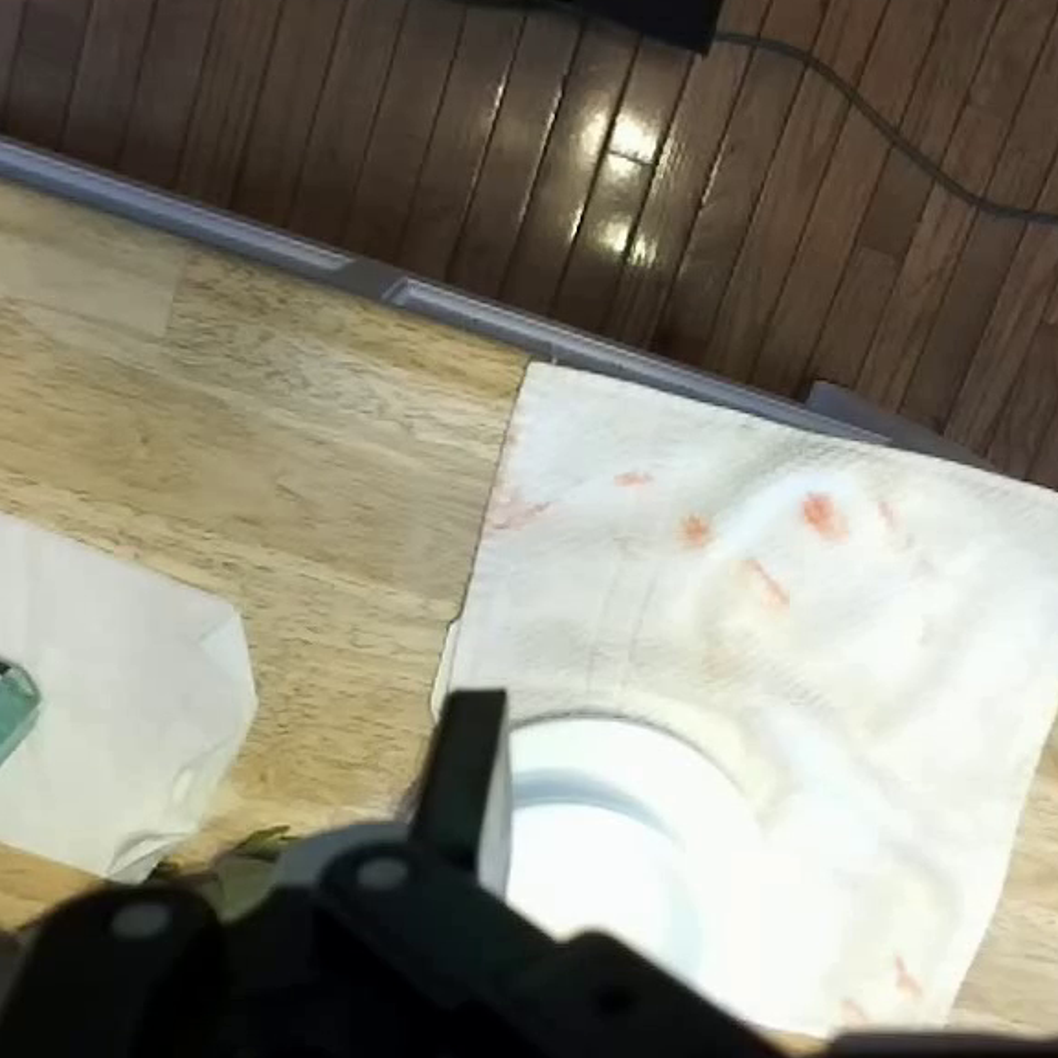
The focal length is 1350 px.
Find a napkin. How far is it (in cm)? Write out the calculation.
Location: (765, 586)
Endpoints: (454, 638), (1028, 789)
Size in pixels = sqrt((1028 - 454)**2 + (789 - 638)**2) = 594 px
True size ~ 27.0 cm
Distance = focal length * true size / size in pixels = 1350 * 27.0 / 594 = 61.4 cm
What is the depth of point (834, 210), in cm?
145.4
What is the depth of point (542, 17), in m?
1.38
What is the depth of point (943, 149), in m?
1.44
